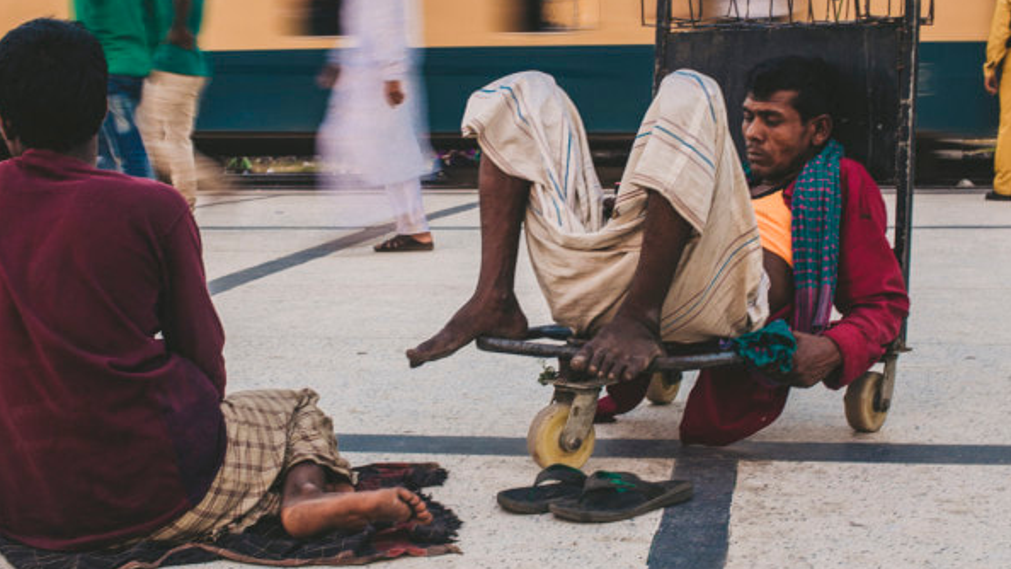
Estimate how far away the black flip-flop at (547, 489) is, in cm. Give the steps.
Edges: (503, 510), (582, 470)
Real size ≈ 19.1 cm
Size in the image = √((582 − 503)² + (510 − 470)²) = 89 px
Focal length ≈ 1380 px
Depth = focal length × real size / size in the image = 1380 × 19.1 / 89 = 296.2 cm
